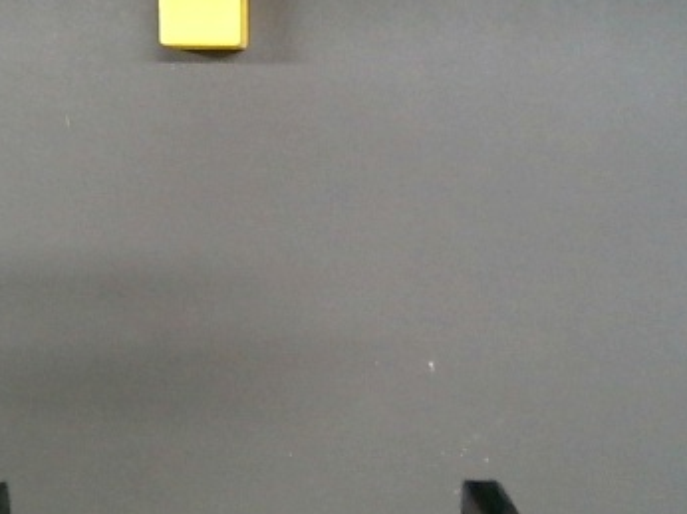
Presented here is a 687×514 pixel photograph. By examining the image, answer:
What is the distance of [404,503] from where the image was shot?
0.591m

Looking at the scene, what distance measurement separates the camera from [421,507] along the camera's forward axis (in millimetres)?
592

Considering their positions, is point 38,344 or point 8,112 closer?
point 8,112

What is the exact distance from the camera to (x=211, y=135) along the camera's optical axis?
0.524 m

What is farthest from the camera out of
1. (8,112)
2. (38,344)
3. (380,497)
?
(380,497)

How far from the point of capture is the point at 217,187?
1.747 ft

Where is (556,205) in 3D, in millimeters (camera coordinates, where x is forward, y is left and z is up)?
(544, -145, 36)

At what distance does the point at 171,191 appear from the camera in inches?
20.95

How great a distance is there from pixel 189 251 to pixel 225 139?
0.083 m

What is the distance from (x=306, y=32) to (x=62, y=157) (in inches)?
7.52

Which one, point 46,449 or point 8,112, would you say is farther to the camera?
point 46,449

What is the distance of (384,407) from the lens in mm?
573

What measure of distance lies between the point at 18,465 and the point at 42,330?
0.371 feet

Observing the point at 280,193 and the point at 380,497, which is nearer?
the point at 280,193

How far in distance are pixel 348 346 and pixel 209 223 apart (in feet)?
0.439

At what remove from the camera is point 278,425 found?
574 millimetres

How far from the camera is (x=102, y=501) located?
1.915 feet

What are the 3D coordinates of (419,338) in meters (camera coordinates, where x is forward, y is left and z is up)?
(0.562, -0.053, -0.058)

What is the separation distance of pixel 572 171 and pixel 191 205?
10.38 inches

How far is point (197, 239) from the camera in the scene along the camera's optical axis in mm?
540

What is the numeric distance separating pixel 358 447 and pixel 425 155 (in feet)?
0.726

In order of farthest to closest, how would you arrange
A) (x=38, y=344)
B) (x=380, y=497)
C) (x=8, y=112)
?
(x=380, y=497)
(x=38, y=344)
(x=8, y=112)

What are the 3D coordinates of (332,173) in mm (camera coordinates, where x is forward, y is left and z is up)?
(533, 9, 58)
